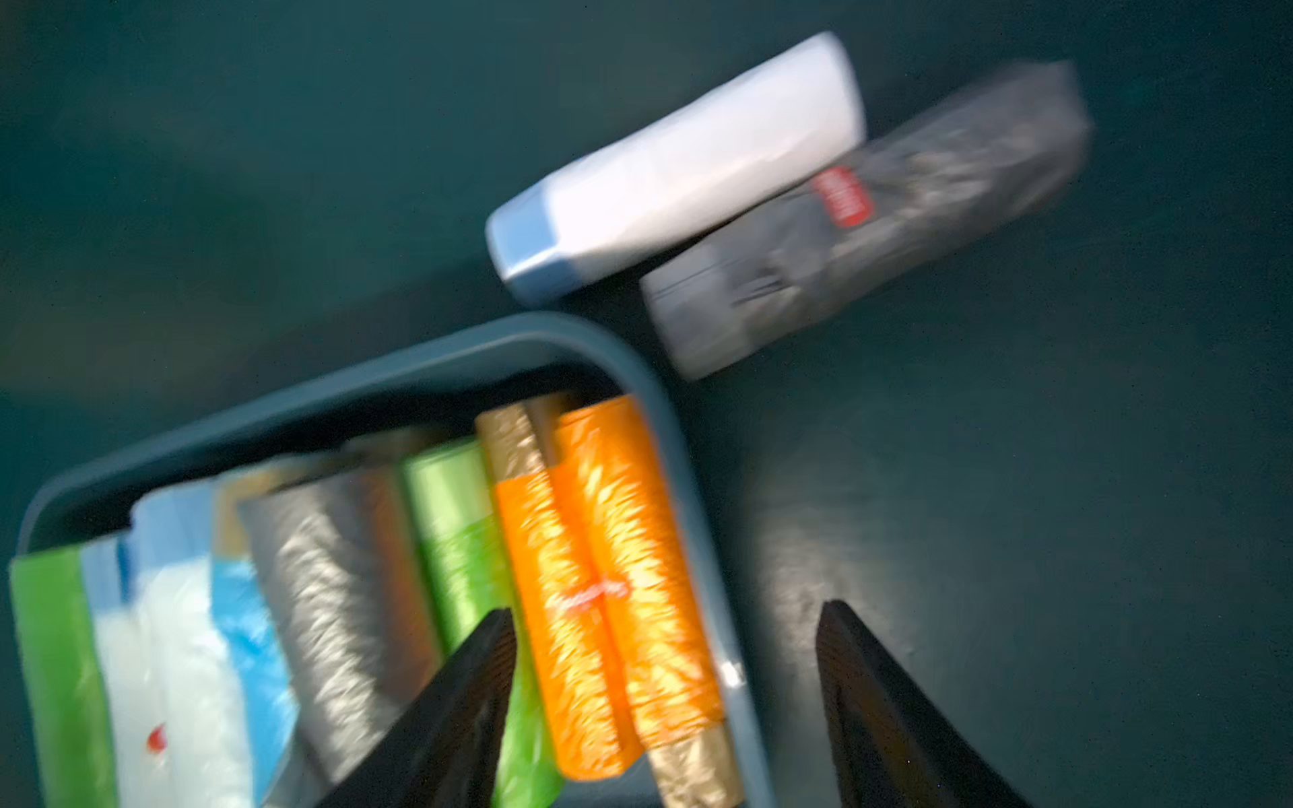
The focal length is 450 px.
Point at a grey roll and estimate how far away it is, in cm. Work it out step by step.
Pixel: (867, 217)
Edge pixels: (842, 157), (902, 272)
Size in pixels = √((902 - 842)² + (272 - 157)²) = 130 px
True size ≈ 4.5 cm
Distance from the camera = focal length × true size / size in pixels = 450 × 4.5 / 130 = 15.6 cm
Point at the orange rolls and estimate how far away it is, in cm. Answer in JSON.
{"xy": [609, 581], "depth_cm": 18.2}
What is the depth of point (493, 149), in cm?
23.9
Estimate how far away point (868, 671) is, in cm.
7.4
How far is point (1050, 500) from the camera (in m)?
0.183
